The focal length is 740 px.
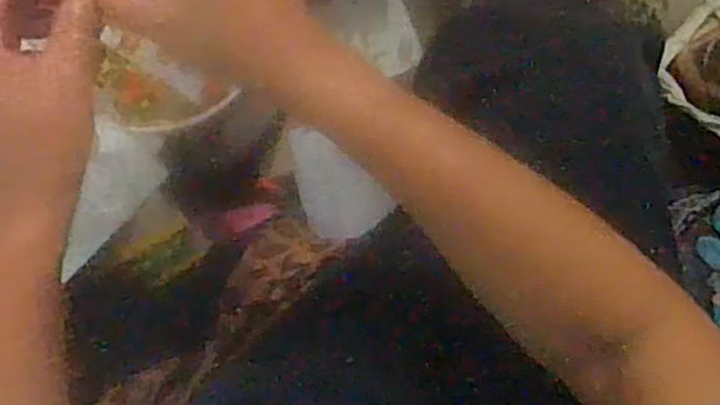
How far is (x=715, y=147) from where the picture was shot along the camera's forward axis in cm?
83.7

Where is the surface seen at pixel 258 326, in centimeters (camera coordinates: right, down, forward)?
(-7.6, 9.4, 58.1)

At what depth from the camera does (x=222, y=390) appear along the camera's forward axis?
56.8cm

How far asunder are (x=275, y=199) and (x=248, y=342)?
0.138m

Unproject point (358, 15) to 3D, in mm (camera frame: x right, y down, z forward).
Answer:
(-2, -255, 995)

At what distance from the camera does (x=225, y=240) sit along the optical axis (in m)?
0.652

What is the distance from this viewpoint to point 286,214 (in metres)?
0.660

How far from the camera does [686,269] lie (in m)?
0.838

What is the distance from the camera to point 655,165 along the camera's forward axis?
865 mm

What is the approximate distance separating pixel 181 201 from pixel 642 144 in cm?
54.9

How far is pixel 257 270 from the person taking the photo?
59.5cm

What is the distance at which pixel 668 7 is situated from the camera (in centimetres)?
96.6

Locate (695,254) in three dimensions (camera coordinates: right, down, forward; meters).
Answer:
(0.390, 0.061, 0.828)

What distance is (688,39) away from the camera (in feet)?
3.148

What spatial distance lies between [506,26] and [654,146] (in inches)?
9.62
